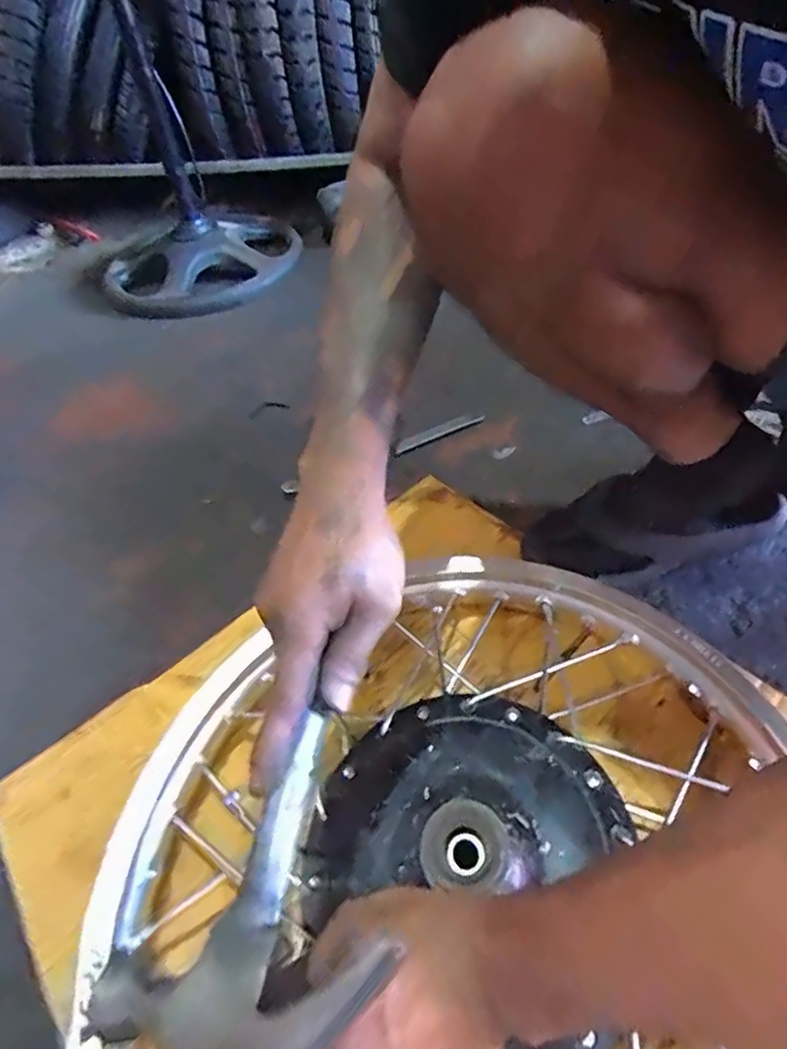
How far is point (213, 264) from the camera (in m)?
1.133
